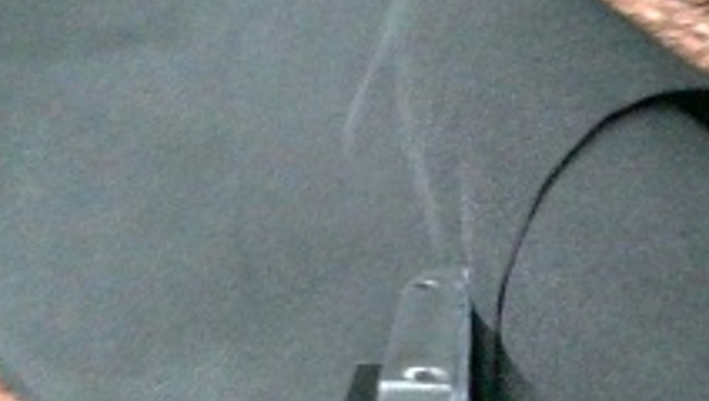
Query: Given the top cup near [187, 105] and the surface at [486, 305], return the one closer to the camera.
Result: Top cup not visible.
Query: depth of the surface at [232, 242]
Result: 5.4 inches.
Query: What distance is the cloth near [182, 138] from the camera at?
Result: 6.5 inches.
